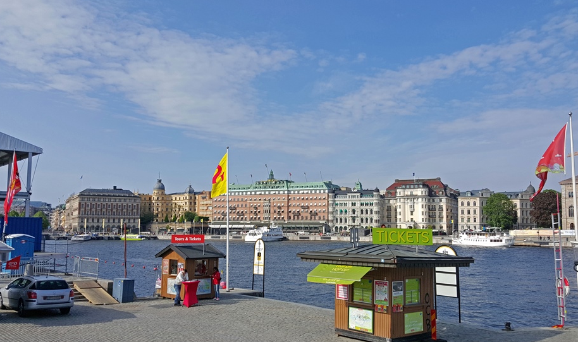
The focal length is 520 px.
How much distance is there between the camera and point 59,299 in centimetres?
2006

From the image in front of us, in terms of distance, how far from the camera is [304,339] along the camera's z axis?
16612mm

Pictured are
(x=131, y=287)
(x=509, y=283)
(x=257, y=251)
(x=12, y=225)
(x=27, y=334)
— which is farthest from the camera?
(x=509, y=283)

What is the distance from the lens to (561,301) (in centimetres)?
2224

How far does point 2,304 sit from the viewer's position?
69.5 feet

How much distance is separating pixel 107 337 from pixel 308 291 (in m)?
25.4

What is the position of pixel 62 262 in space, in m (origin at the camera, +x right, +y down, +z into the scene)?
(-28.39, 11.50, 65.70)

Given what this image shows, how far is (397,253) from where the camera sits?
15.9 meters

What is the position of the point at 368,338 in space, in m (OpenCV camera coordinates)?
(2.49, 5.21, 16.15)

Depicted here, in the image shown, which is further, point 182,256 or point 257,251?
point 257,251

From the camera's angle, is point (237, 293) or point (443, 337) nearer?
point (443, 337)

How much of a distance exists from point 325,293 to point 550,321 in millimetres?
15331

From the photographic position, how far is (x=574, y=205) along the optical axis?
2803cm

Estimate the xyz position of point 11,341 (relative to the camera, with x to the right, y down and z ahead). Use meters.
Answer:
(-8.20, 5.03, 15.48)

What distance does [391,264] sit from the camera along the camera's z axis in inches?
600

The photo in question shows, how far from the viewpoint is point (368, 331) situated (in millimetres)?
16219

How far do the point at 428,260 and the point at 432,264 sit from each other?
36cm

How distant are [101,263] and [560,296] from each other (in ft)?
217

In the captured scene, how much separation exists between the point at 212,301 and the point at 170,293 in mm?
2261

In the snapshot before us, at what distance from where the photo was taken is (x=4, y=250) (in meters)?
19.4

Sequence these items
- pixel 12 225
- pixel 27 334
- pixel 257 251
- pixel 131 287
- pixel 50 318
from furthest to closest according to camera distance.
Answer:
pixel 12 225, pixel 257 251, pixel 131 287, pixel 50 318, pixel 27 334

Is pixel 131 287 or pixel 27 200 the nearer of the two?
pixel 131 287

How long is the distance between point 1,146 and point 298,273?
103ft
